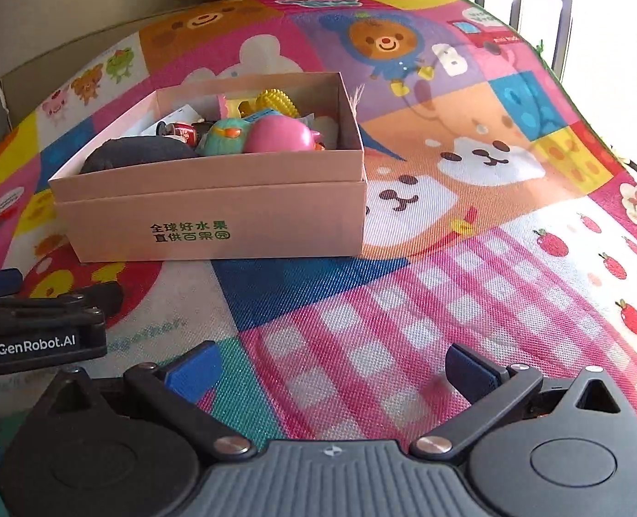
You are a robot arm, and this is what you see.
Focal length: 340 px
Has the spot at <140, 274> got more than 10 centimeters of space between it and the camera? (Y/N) Y
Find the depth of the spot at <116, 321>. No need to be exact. 17 centimeters
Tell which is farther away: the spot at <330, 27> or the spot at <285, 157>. the spot at <330, 27>
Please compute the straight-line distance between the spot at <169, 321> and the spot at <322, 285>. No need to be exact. 9 centimeters
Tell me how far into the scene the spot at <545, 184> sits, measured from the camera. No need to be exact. 29 centimeters
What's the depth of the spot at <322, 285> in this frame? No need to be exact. 19 centimeters
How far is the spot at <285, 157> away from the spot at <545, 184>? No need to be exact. 28 centimeters
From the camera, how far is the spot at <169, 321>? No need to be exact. 17 centimeters
